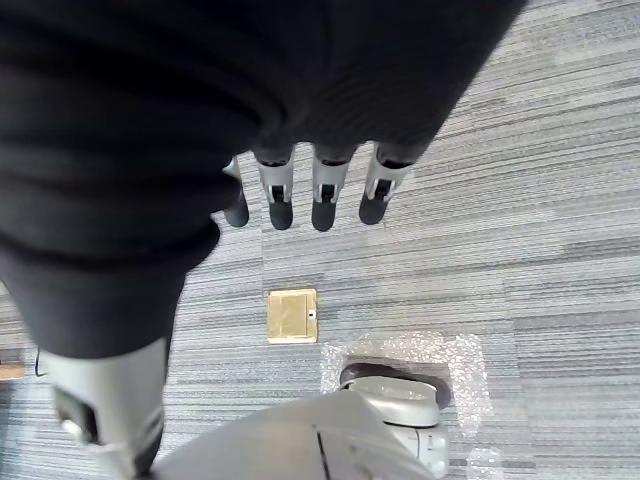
In the real world, how wide is the brass floor plate? A rough figure will do.
11 cm

